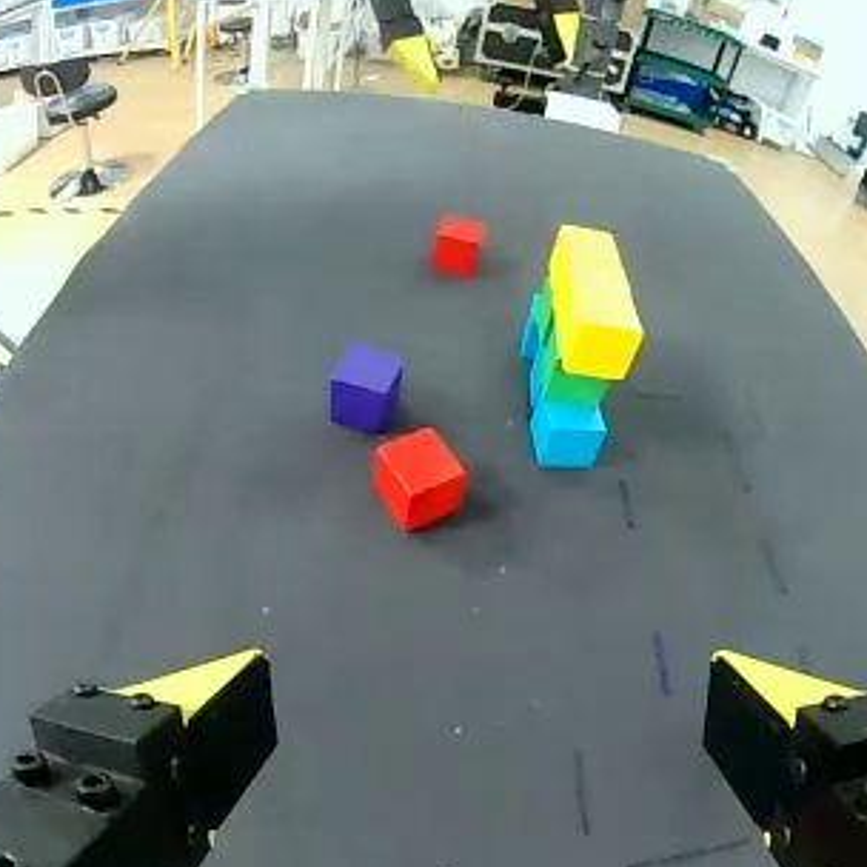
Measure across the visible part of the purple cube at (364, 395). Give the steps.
Physical span ≈ 4.3 cm
Endpoints: (356, 428), (376, 348)
Span in the image = √((376 − 356)² + (428 − 348)²) = 82 px
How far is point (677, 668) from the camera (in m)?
0.26
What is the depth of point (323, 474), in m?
0.29
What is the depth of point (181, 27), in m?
3.02
